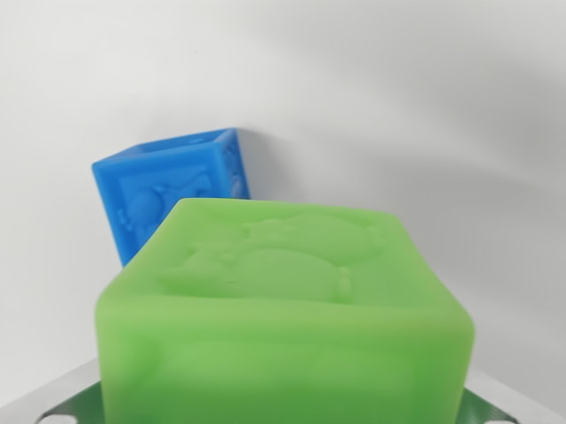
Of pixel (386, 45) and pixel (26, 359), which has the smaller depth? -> Pixel (386, 45).
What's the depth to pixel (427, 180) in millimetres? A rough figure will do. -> 235 millimeters.
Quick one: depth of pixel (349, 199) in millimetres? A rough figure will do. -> 238 millimeters.
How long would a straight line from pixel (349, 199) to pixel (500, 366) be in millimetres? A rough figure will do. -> 137 millimeters.
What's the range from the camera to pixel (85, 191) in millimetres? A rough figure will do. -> 239 millimeters.
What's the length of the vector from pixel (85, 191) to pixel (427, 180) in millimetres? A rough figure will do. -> 181 millimeters.
